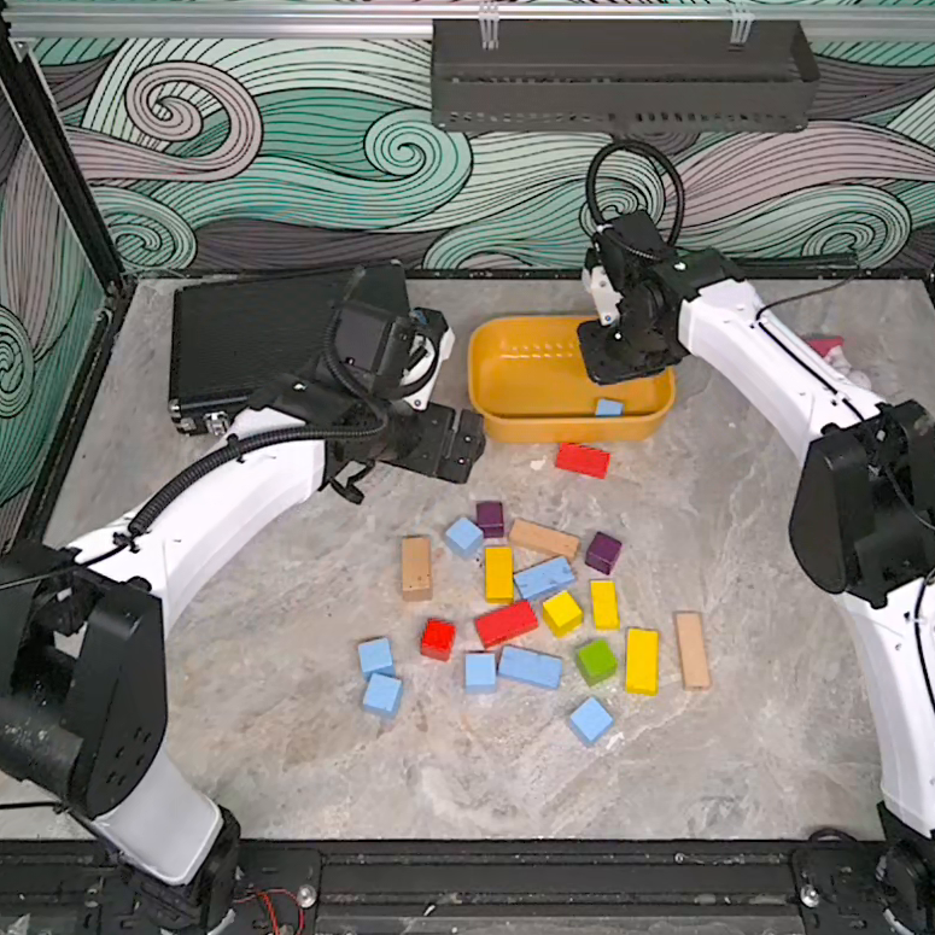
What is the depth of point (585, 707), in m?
0.83
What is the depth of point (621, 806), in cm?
80.1
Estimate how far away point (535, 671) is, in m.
0.87
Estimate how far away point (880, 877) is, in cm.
74.8
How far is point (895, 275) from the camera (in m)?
1.27
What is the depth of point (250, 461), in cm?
56.6
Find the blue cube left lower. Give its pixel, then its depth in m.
(383, 694), 0.840 m
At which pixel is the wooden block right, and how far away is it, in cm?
(694, 638), 89.1 cm
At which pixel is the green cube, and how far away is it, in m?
(596, 661), 0.871 m
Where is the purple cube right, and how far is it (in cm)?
(603, 550), 94.7 cm
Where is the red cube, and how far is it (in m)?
(437, 638), 0.883 m
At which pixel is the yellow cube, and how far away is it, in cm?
(565, 615), 89.6 cm
